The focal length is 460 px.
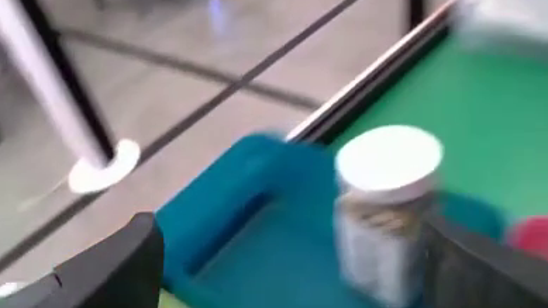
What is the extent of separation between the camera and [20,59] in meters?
1.48

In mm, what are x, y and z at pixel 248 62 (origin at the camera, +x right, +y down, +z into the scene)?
(-134, -467, 2336)

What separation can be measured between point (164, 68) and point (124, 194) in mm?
974

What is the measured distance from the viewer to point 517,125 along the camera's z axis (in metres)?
0.39

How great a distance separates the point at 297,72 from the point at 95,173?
102.4 cm

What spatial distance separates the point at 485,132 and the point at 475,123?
15 millimetres

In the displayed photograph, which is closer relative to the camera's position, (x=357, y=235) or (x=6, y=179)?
(x=357, y=235)

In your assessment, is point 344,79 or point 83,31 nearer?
point 344,79

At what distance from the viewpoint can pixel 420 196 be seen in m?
0.22

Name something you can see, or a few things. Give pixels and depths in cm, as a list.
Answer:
- white-capped jar (385, 217): 22.6 cm

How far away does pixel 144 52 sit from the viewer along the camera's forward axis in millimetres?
2701

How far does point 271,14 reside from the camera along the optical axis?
274.1cm

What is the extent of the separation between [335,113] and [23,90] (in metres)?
2.75

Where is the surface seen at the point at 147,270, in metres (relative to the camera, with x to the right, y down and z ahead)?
(-0.025, 0.023, 0.088)

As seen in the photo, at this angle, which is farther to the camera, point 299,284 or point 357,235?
point 299,284

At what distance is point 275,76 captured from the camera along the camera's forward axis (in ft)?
7.18

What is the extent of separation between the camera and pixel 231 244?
34.5 cm

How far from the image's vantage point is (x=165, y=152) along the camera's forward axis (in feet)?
6.18
